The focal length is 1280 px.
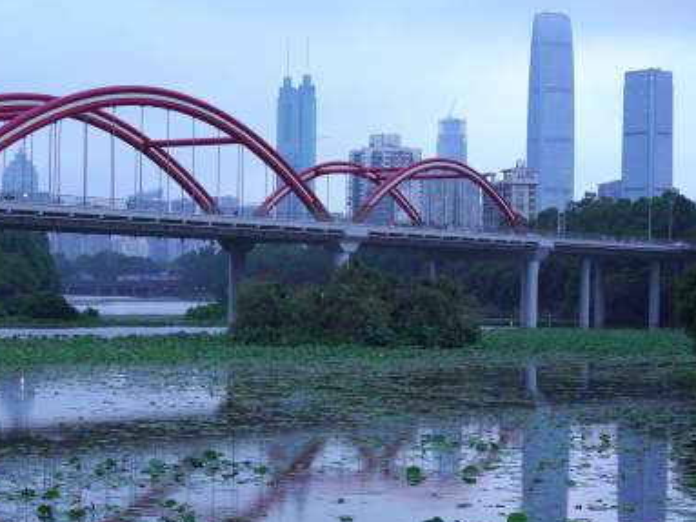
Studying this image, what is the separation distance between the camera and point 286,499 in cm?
1609

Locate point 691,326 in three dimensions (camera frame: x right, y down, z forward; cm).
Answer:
(1046, 200, 3968)

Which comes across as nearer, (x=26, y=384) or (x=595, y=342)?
(x=26, y=384)

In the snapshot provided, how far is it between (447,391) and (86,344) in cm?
1862

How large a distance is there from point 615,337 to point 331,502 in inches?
2233

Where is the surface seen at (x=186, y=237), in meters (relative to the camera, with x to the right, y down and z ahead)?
(-8.37, -1.22, 65.92)

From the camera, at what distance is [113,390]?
3093cm

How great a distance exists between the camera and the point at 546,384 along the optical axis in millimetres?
36374

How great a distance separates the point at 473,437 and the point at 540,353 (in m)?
30.7

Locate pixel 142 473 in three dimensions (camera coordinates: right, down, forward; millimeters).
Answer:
(-2843, 2947, 17567)

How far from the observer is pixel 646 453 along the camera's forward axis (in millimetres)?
21490

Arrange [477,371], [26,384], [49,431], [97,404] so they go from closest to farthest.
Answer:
[49,431]
[97,404]
[26,384]
[477,371]

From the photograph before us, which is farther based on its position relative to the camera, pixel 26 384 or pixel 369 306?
pixel 369 306

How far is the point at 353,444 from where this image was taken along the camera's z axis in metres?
21.5

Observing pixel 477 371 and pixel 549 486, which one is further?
pixel 477 371

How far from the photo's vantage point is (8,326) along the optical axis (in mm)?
73881

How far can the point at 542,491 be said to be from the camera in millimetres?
17181

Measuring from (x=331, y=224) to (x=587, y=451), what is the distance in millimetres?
51879

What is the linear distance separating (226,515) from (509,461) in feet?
21.7

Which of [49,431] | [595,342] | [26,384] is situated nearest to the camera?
[49,431]

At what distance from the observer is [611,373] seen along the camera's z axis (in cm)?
4211

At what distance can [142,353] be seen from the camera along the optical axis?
43.3m

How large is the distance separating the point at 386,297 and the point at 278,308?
525 centimetres
